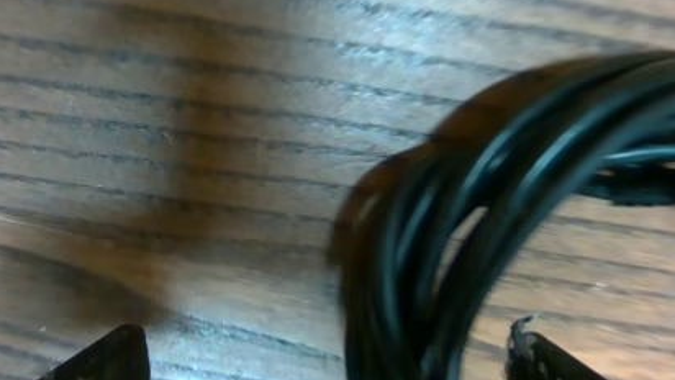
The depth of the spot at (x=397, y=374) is 10 centimetres.
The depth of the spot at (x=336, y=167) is 11 centimetres.
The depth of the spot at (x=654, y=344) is 13 centimetres.
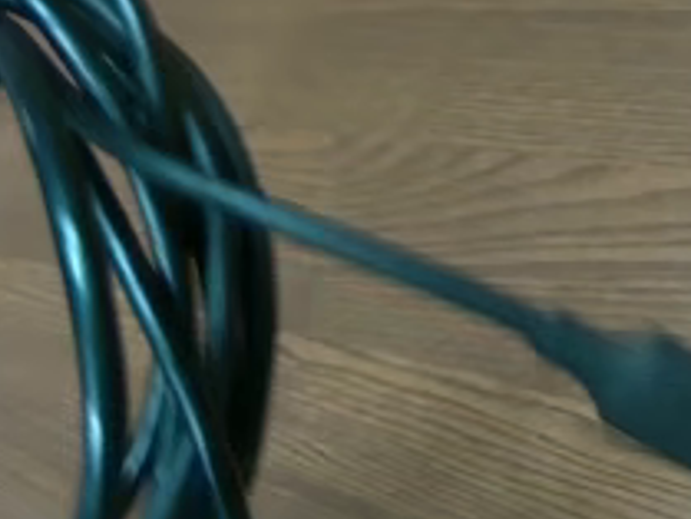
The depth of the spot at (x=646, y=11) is 55 centimetres.
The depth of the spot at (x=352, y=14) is 69 centimetres.
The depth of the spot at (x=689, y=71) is 52 centimetres.
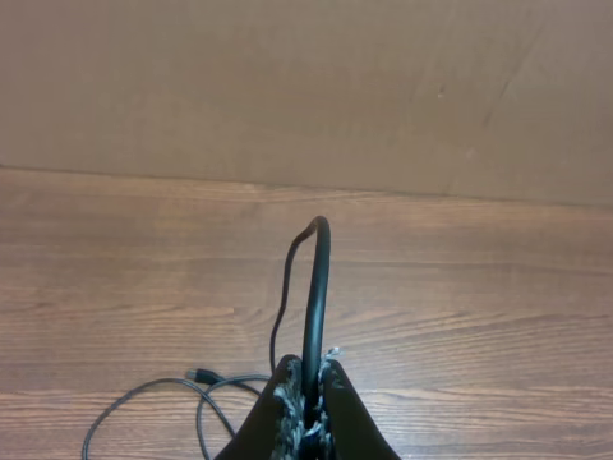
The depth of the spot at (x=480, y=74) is 62 centimetres.
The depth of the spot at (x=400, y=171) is 77 centimetres.
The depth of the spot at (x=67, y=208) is 69 centimetres.
